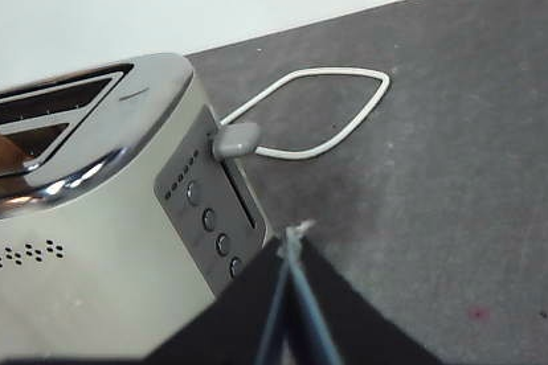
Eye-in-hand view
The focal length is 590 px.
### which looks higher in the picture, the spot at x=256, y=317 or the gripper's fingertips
The gripper's fingertips

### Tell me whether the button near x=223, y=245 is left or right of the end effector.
Left

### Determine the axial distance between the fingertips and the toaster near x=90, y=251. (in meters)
0.147 meters

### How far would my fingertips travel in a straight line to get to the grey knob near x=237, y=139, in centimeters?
23.4 centimeters

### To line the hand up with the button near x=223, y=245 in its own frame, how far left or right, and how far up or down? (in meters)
Left 0.046 meters, down 0.124 meters

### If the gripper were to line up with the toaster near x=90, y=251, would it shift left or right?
Left

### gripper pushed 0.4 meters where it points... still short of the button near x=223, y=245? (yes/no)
No

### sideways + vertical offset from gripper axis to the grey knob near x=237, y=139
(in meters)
Left 0.037 meters, down 0.063 meters

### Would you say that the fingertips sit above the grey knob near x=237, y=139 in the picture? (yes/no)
No

